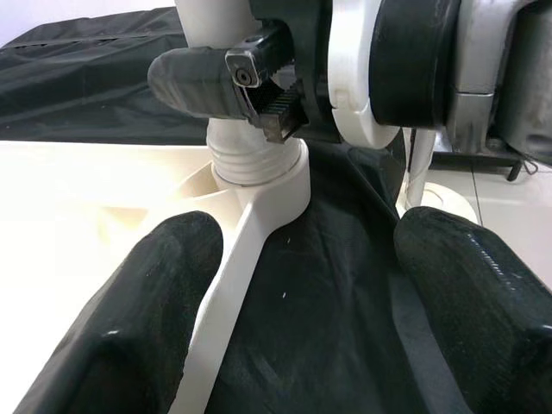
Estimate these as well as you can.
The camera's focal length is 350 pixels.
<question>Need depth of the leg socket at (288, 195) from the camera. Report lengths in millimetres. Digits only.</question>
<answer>190</answer>
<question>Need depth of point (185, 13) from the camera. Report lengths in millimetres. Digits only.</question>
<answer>139</answer>
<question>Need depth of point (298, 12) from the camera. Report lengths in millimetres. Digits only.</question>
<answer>97</answer>
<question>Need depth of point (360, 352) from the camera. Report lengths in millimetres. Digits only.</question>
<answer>138</answer>
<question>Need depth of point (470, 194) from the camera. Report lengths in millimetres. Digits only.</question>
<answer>1022</answer>
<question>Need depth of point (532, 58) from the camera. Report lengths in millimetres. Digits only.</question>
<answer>75</answer>
